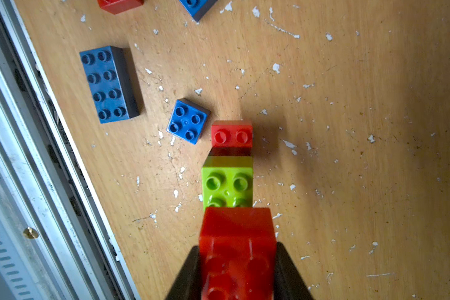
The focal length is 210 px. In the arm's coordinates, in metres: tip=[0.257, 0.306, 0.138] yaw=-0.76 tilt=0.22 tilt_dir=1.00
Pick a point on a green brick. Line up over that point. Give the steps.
Green brick: pixel (227, 179)
Spot straight below the gripper: (231, 256)
Offset right in the picture ≈ -0.004 m
Offset up in the picture ≈ 0.021 m
Picture right, in the arm's axes = (cos(yaw), sin(yaw)) = (cos(-0.76), sin(-0.76)) = (0.725, -0.689)
Picture up, in the arm's axes = (-sin(yaw), cos(yaw)) = (0.689, 0.725)
Move = offset right × picture right + offset up × picture up = -0.004 × (0.725, -0.689) + 0.021 × (0.689, 0.725) = (0.012, 0.018) m
Goal = tip + move = (0.257, 0.306) + (0.012, 0.018) = (0.269, 0.324) m
Distance to move = √(0.012² + 0.018²) = 0.022 m
Lined up before moving (within 0.02 m)? 0.022 ≥ 0.02, so no
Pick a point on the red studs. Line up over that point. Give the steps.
Red studs: pixel (231, 136)
Spot straight below the gripper: (231, 256)
Offset right in the picture ≈ -0.003 m
Offset up in the picture ≈ 0.036 m
Picture right, in the arm's axes = (cos(yaw), sin(yaw)) = (cos(-0.76), sin(-0.76)) = (0.725, -0.689)
Picture up, in the arm's axes = (-sin(yaw), cos(yaw)) = (0.689, 0.725)
Move = offset right × picture right + offset up × picture up = -0.003 × (0.725, -0.689) + 0.036 × (0.689, 0.725) = (0.023, 0.028) m
Goal = tip + move = (0.257, 0.306) + (0.023, 0.028) = (0.280, 0.334) m
Distance to move = √(0.023² + 0.028²) = 0.036 m
Lined up before moving (within 0.02 m)? 0.036 ≥ 0.02, so no
